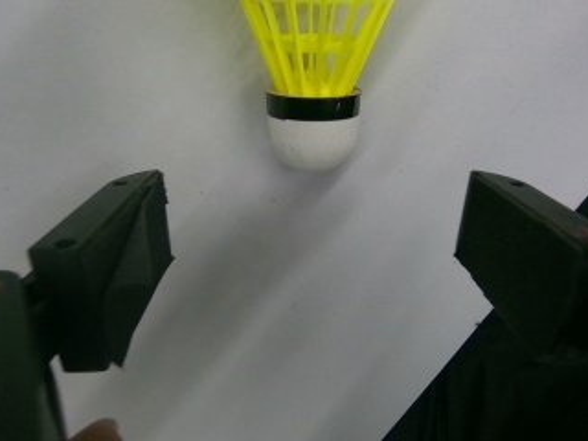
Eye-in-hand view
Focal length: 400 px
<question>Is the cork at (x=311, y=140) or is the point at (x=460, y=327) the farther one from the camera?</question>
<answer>The point at (x=460, y=327)</answer>
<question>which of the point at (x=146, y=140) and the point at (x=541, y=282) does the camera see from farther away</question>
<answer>The point at (x=146, y=140)</answer>
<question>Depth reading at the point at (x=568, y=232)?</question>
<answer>0.072 m</answer>
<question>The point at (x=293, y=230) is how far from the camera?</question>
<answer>0.138 m</answer>
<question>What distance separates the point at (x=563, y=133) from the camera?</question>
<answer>0.153 m</answer>
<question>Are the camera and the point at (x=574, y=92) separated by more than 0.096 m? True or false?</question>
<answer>True</answer>
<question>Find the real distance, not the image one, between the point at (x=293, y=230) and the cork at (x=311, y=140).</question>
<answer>0.039 m</answer>
